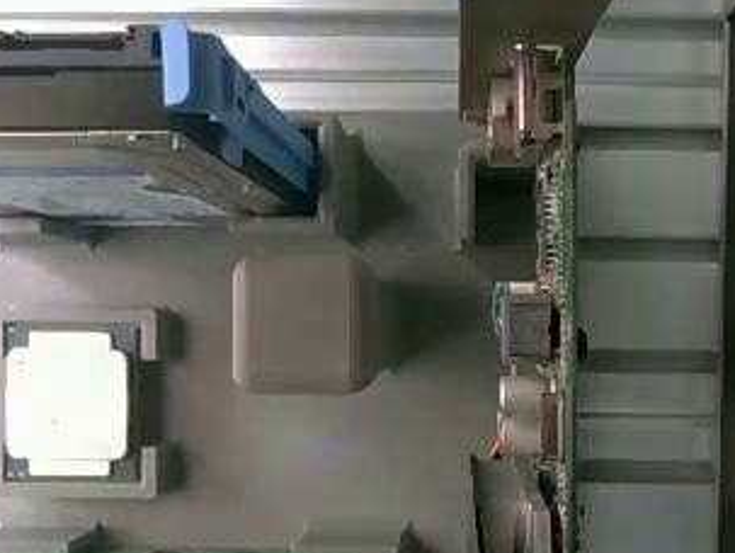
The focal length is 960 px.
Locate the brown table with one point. This photo doesn't show any brown table.
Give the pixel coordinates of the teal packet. There isn't a teal packet in this view.
Where in the image can you see the gpu? (544, 348)
